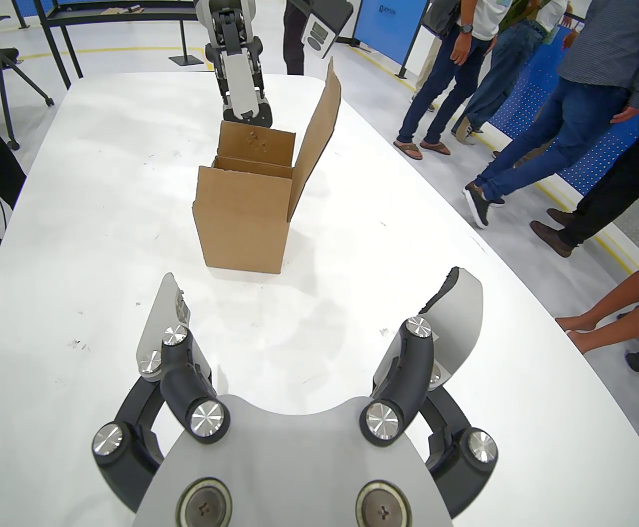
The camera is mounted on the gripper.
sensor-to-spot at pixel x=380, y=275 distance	28.5 centimeters.
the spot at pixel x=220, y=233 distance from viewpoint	21.0 centimeters.
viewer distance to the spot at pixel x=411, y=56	290.8 centimeters.
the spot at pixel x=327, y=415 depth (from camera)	6.0 centimeters.
